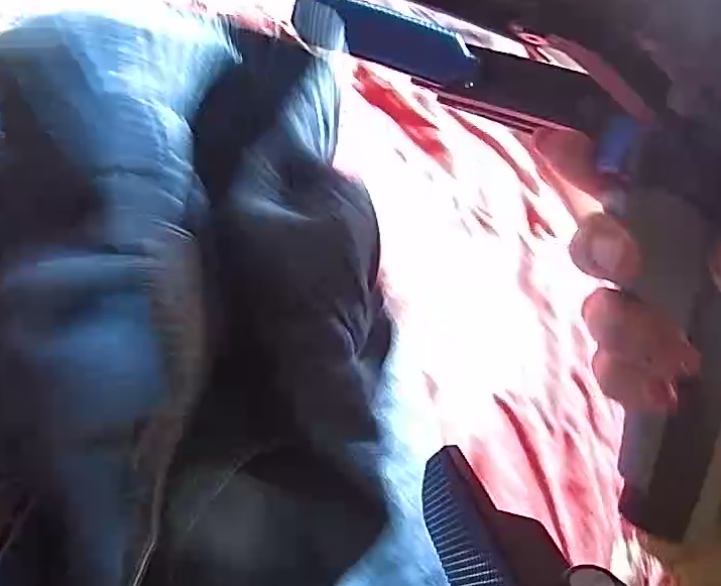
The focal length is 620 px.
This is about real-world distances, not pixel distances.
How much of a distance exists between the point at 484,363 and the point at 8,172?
261 mm

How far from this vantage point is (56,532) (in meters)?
0.09

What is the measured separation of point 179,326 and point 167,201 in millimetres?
25

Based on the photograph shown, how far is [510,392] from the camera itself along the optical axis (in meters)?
0.32

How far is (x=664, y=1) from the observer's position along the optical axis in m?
0.10

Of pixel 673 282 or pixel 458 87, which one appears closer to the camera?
pixel 673 282

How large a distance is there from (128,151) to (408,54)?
0.10 m

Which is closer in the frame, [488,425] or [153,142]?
[153,142]

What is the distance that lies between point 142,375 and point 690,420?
14.8 cm

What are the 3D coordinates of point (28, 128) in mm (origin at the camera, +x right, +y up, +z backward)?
(-65, 34, -109)

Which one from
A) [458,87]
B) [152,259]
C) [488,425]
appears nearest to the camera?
[152,259]

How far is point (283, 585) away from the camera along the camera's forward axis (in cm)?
12.7

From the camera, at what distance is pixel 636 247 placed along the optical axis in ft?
0.51

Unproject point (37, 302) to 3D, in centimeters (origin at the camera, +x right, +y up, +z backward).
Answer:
(-5.3, -0.1, -9.4)

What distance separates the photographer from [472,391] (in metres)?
0.30

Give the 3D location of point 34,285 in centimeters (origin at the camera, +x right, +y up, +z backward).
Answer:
(-5.4, 0.1, -9.4)

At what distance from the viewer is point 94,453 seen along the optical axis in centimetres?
9.0

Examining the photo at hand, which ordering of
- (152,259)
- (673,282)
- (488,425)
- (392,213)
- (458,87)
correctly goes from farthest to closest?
(392,213), (488,425), (458,87), (673,282), (152,259)

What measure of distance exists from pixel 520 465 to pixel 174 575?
0.21 meters

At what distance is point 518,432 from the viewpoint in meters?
0.31

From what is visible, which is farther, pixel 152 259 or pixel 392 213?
pixel 392 213

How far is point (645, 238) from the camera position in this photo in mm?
153

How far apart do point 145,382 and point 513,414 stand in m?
0.25
